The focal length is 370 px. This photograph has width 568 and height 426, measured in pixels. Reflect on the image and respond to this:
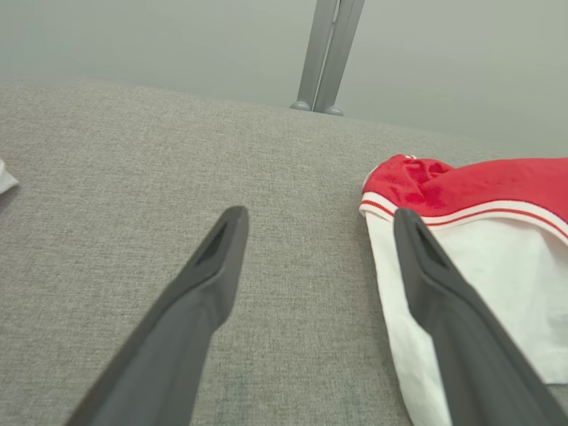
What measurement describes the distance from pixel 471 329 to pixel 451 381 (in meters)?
0.010

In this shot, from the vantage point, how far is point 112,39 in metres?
0.588

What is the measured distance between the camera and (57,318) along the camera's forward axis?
16.6 cm

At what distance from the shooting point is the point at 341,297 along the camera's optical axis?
0.196m

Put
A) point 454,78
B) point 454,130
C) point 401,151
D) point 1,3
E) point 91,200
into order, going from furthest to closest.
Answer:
point 454,130, point 454,78, point 1,3, point 401,151, point 91,200

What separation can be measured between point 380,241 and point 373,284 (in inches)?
1.10

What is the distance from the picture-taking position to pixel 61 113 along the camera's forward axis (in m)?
0.286

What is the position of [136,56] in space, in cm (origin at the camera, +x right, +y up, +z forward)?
(-24.5, 26.2, 60.6)

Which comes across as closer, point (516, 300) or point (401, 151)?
point (516, 300)

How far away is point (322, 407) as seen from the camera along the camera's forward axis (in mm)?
155

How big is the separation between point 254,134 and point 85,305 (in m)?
0.186

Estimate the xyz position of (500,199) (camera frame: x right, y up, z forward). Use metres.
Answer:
(0.121, 0.008, 0.192)

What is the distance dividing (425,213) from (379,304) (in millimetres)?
63

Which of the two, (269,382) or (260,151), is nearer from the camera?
(269,382)

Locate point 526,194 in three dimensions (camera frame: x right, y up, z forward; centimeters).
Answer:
(13.5, 1.0, 19.1)

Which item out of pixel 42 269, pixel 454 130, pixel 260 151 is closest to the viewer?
pixel 42 269

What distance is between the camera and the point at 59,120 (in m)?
0.278

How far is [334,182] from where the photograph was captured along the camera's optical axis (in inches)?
10.67

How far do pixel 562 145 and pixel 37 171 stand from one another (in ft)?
3.086

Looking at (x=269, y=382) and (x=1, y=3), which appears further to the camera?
(x=1, y=3)

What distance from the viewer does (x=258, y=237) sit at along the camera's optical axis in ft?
0.715

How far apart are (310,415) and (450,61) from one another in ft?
2.177

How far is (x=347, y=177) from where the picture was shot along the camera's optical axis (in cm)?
27.9
